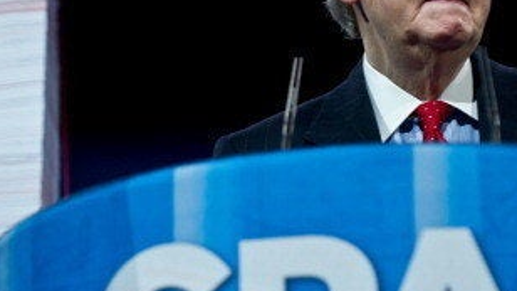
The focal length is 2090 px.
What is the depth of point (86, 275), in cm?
151.2
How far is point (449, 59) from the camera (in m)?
2.058
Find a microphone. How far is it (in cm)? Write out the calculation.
Location: (485, 96)
Edge pixels: (479, 46), (492, 142)
Span in pixels = √((492 − 479)² + (142 − 46)²) = 97 px
Actual span ≈ 8.5 cm
Distance from the camera = focal length × actual span / span in pixels = 2090 × 8.5 / 97 = 183.1 cm
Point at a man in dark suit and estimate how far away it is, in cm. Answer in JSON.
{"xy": [428, 26], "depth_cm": 200.1}
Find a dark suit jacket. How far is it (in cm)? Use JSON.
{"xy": [512, 101], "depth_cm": 207.1}
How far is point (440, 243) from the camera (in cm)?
145.2
